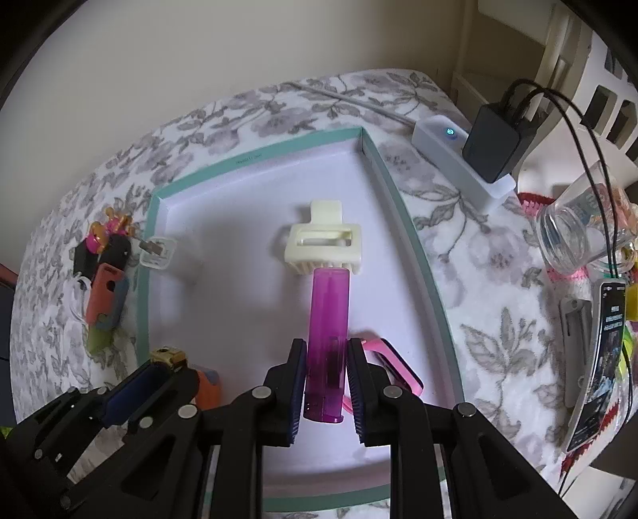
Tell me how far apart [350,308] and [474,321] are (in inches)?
3.96

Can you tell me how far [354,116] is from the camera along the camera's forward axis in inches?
9.90

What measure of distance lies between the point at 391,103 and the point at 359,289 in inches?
10.50

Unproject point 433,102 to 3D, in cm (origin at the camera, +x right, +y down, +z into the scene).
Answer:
(15.9, -25.8, 25.8)

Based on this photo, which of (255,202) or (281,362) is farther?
(255,202)

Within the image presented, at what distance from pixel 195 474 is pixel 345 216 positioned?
0.652 ft

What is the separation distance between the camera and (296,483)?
13.9cm

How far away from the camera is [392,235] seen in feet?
0.63

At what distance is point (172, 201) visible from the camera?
0.23 meters

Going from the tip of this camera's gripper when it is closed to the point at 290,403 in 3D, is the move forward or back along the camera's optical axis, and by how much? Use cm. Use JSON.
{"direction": "back", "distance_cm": 5.2}

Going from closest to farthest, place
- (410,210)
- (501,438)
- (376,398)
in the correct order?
(501,438), (376,398), (410,210)

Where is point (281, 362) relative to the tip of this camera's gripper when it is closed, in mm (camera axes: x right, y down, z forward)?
(-32, 22, 41)

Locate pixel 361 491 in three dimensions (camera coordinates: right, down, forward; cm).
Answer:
(2.6, 14.4, 12.1)

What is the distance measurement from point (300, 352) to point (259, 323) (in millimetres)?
81

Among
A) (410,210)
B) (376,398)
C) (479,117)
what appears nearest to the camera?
(376,398)

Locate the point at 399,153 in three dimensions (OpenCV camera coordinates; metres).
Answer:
(0.080, -0.134, 0.225)

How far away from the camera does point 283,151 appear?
21.4 cm

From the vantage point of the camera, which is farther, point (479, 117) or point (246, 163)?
point (246, 163)

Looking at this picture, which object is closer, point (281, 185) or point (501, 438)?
point (501, 438)

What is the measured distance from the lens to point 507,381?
0.476ft

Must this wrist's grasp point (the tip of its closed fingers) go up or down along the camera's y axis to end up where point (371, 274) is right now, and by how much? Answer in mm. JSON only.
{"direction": "up", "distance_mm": 42}

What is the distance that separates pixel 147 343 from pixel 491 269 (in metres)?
0.30

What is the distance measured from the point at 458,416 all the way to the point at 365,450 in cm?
11.0

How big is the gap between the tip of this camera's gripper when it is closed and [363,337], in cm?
4.9

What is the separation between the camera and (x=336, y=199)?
21.0 cm

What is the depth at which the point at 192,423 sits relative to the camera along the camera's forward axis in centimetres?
6.1

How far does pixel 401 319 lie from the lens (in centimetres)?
17.1
